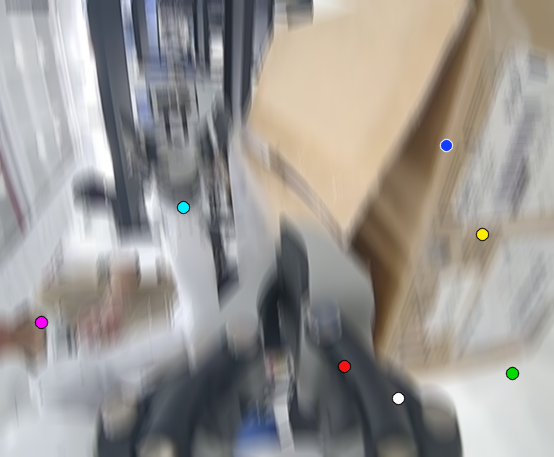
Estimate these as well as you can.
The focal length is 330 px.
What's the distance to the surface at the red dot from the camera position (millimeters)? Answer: 75mm
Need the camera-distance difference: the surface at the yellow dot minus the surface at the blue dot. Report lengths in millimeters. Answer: 32mm
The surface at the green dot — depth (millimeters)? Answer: 278mm
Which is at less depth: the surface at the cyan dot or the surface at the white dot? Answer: The surface at the white dot
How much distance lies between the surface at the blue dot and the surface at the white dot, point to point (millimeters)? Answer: 113mm
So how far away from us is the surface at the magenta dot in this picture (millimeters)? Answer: 1071mm
